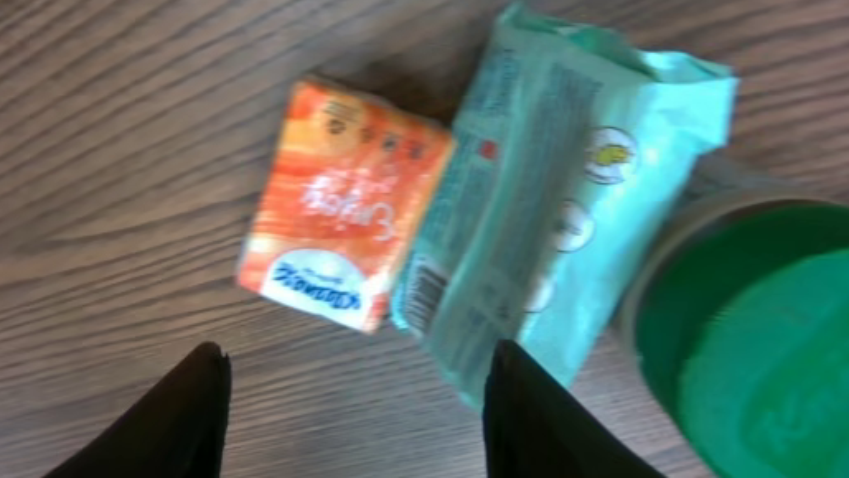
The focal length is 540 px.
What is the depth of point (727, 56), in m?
0.17
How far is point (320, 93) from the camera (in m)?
0.16
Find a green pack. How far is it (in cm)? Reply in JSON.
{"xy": [594, 116], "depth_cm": 12.2}
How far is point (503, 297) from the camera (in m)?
0.15
